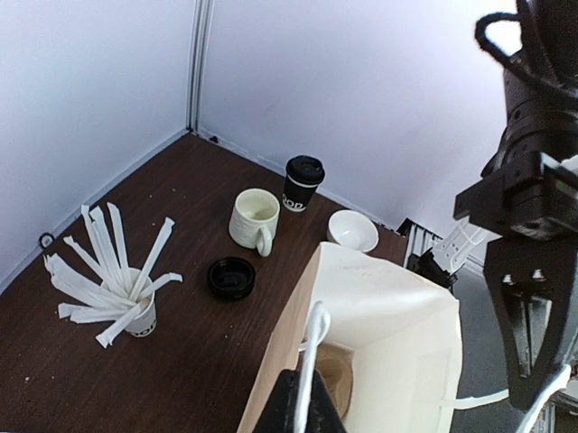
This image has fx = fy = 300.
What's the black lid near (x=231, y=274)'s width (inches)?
3.4in
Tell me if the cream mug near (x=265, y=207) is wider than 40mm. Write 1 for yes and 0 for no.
1
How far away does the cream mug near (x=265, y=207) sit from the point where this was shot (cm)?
63.4cm
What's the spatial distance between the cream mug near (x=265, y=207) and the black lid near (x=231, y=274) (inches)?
6.3in
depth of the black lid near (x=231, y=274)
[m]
0.564m
